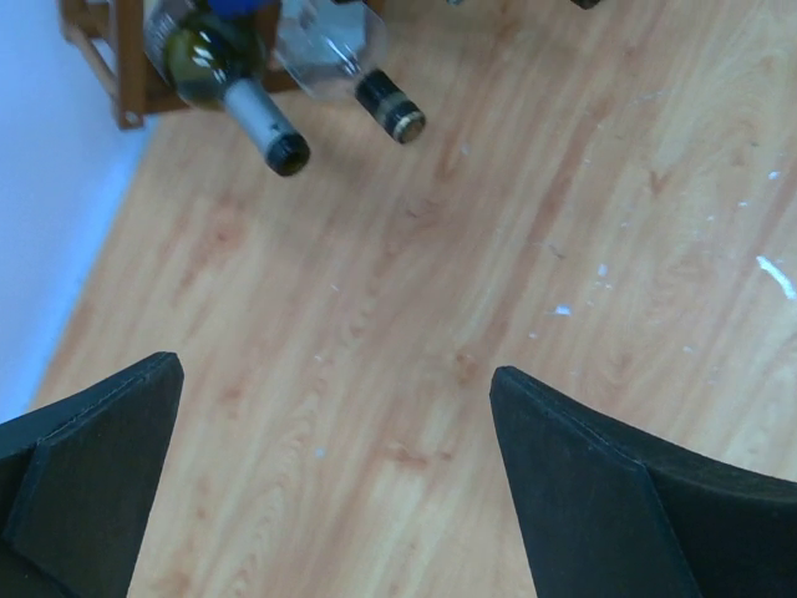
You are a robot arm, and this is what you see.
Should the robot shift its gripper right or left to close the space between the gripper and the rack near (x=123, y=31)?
left
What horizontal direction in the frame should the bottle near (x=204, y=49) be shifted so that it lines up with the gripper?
right
